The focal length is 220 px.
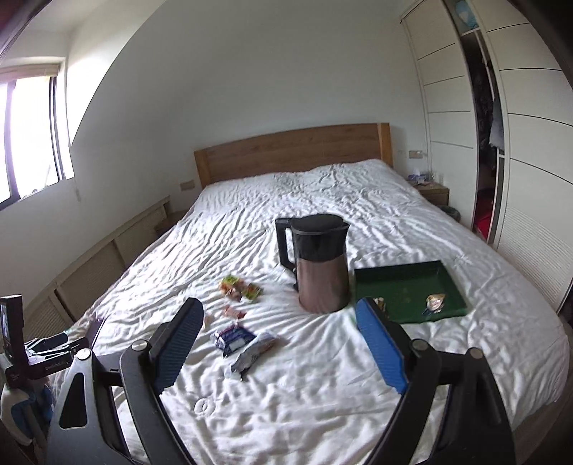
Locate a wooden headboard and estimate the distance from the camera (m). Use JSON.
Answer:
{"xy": [290, 152], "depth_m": 1.859}

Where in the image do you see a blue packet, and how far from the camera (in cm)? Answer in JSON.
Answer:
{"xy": [234, 338], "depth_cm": 48.0}

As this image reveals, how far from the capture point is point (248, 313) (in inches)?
22.62

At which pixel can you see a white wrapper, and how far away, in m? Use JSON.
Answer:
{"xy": [255, 352], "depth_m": 0.439}

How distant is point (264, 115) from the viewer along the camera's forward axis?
1796mm

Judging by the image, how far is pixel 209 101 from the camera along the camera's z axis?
1750 mm

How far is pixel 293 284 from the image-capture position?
678 millimetres

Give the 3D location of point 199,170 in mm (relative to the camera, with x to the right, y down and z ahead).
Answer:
(-773, -670, 1971)

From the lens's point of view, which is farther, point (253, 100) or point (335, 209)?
point (253, 100)

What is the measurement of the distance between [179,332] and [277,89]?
212.6cm

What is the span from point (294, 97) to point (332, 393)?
209.6cm

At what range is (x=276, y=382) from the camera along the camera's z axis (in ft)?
1.228

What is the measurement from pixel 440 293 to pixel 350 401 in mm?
403

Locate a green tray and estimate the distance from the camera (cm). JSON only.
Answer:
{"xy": [405, 283], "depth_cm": 56.8}

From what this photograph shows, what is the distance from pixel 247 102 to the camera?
174.6 centimetres

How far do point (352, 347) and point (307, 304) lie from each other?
0.620ft

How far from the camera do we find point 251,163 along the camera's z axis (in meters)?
1.929

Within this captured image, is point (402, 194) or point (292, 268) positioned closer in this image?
point (292, 268)

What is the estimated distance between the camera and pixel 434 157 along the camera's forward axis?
5.563 ft

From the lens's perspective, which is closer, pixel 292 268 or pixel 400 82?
pixel 292 268

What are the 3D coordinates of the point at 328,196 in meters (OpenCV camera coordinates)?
(0.316, -0.279, 1.385)
